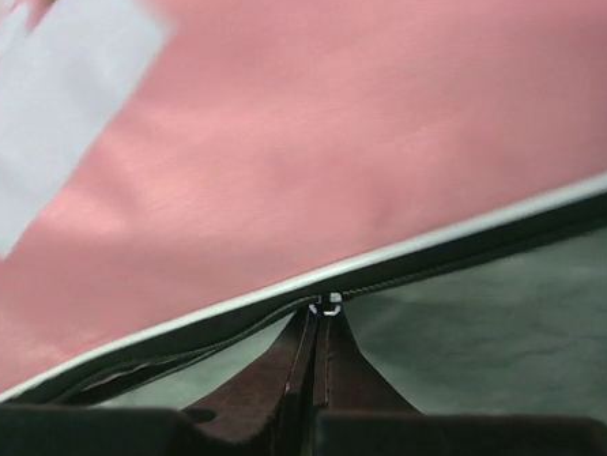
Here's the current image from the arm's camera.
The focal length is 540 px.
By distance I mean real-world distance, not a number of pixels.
As the crow flies, the spot at pixel (500,138) to the spot at pixel (55,131) is thirteen centimetres.
Out of the spot at pixel (55,131) and the spot at pixel (496,38), the one further from the camera is the spot at pixel (55,131).
Looking through the camera, the spot at pixel (270,369) is about ten centimetres away.
Between the spot at pixel (383,358) and the spot at pixel (500,138), the one that comes first in depth is the spot at pixel (500,138).
The estimated distance from the spot at pixel (270,369) to the spot at pixel (496,38) is eight centimetres.
The spot at pixel (369,237) appears at a camera distance of thirteen centimetres.
The distance from the camera to the spot at pixel (362,142) is twelve centimetres.
